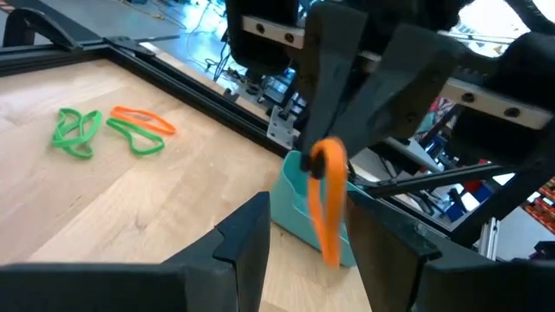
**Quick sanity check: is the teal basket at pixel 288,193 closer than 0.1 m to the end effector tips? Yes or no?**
no

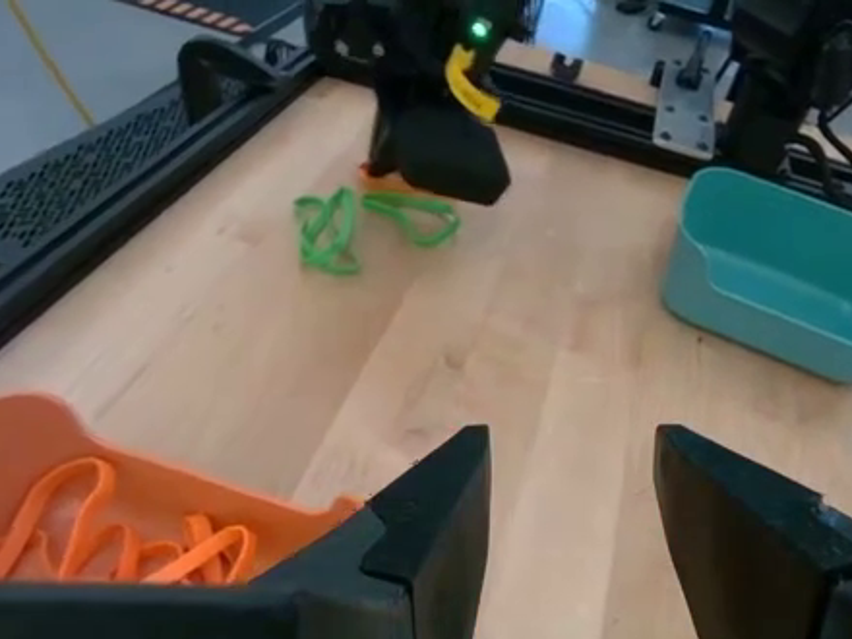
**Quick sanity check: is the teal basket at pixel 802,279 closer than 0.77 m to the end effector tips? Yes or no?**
yes

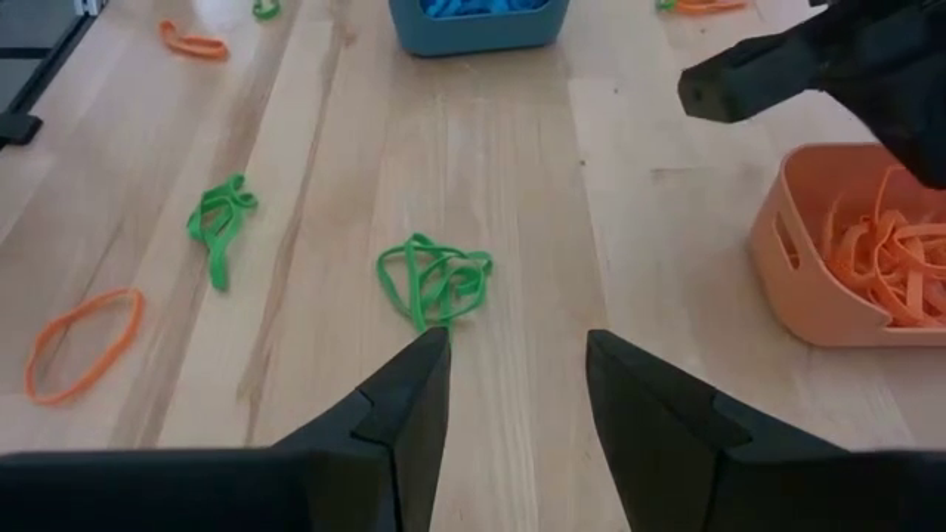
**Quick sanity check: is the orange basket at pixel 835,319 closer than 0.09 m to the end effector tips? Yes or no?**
no

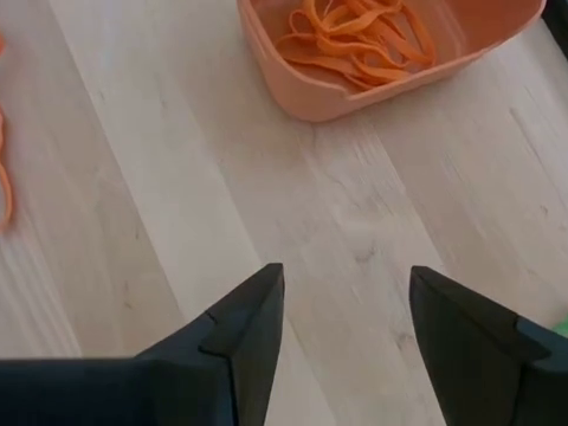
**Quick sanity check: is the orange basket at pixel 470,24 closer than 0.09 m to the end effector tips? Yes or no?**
no

